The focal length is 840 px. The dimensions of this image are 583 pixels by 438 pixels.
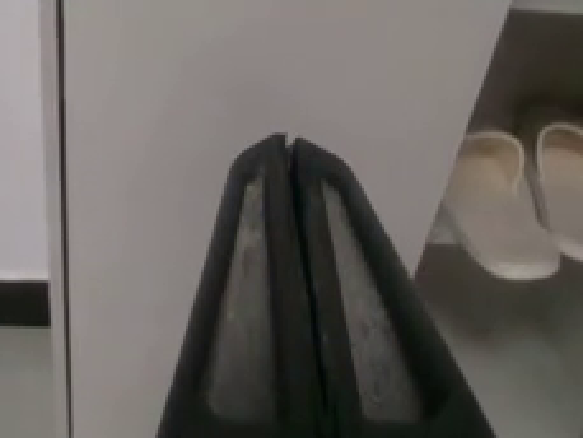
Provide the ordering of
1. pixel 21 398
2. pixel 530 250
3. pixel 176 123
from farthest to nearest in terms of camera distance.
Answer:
1. pixel 21 398
2. pixel 530 250
3. pixel 176 123

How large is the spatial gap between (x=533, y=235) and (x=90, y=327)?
1.093 ft

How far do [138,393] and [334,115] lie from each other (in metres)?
0.27

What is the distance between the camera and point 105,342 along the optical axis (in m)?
0.56

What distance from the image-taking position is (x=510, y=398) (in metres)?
0.81

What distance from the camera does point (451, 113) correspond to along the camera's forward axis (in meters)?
0.48

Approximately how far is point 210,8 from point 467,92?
15.5cm

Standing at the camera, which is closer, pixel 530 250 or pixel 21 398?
pixel 530 250

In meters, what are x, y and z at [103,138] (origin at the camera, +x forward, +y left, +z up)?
(0.446, 0.102, 0.044)

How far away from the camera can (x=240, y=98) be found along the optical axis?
1.464 ft

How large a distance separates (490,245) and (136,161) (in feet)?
0.95

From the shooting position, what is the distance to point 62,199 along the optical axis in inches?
18.37

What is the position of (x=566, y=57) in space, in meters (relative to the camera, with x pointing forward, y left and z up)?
(0.790, -0.250, 0.149)

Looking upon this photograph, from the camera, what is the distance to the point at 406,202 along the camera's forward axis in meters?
0.52

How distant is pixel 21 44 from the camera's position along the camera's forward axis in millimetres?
701

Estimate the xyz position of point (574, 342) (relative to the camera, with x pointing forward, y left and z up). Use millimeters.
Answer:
(831, -268, -117)

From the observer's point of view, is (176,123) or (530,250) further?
(530,250)

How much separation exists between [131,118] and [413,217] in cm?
19.2

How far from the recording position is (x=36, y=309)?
889mm

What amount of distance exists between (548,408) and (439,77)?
18.20 inches

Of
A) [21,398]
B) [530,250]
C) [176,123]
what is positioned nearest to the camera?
[176,123]

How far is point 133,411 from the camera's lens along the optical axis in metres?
0.63
